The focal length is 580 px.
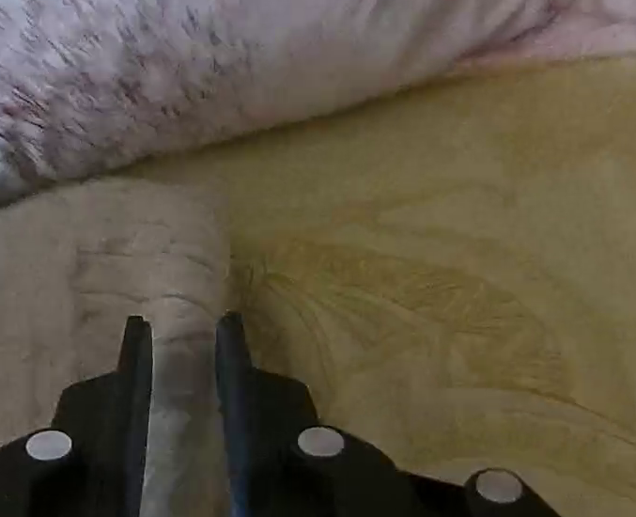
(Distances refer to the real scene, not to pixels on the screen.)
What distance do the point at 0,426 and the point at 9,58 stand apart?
0.124m

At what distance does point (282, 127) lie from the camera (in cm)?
23.1

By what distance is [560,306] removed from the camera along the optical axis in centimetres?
16.9

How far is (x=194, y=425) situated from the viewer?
13.1 centimetres

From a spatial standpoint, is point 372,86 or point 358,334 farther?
point 372,86

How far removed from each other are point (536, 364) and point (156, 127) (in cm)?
15.2

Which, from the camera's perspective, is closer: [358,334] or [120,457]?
[120,457]

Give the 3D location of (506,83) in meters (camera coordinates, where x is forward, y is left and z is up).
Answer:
(0.224, -0.081, 0.069)

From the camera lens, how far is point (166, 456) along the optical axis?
12.4 cm

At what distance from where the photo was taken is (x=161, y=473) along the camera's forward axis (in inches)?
4.78

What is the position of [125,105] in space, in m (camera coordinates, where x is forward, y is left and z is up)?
(0.189, 0.067, 0.053)

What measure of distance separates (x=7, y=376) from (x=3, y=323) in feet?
0.059

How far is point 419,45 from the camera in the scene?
0.668ft

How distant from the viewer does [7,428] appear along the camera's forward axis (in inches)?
5.01

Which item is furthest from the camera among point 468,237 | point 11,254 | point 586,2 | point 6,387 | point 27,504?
point 586,2

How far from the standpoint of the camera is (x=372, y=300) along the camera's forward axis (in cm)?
18.2

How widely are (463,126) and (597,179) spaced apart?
2.22 inches

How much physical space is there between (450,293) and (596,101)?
0.106m

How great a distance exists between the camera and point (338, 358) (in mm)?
173

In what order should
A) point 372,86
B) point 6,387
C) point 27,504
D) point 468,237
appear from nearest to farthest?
1. point 27,504
2. point 6,387
3. point 468,237
4. point 372,86

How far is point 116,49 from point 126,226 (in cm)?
6.1

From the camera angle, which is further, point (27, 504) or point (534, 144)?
point (534, 144)

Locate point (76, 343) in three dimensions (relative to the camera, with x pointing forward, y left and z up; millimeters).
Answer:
(141, 62, -24)
